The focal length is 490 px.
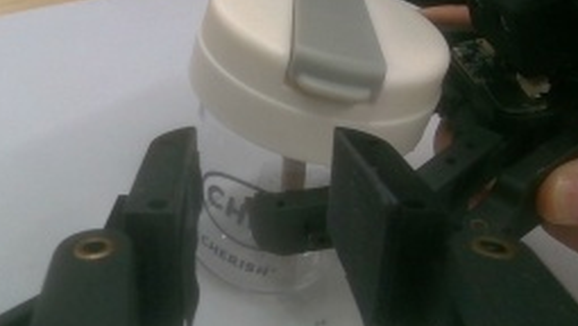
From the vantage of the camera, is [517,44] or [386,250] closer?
[386,250]

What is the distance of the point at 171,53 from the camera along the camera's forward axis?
13.58 inches

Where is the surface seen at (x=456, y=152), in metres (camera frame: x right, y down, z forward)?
(0.052, -0.003, 0.163)

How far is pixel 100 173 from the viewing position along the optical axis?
238 mm

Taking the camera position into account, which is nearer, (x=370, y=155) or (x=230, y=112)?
(x=370, y=155)

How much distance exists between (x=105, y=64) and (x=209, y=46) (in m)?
0.195

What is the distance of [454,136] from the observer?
0.579ft

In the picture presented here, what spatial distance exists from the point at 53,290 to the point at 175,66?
28.9cm

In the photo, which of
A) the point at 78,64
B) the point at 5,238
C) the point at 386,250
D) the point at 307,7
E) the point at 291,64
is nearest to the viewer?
the point at 386,250

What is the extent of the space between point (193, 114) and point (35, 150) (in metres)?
0.097

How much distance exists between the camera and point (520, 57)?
0.159 meters

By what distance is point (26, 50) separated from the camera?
0.983ft

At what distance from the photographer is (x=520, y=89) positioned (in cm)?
17.0

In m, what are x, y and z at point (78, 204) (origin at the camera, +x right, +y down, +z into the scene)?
(-0.098, 0.020, 0.219)

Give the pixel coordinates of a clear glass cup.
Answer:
(234, 259)

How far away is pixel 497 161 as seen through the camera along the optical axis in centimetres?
16.6

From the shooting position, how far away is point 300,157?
144mm
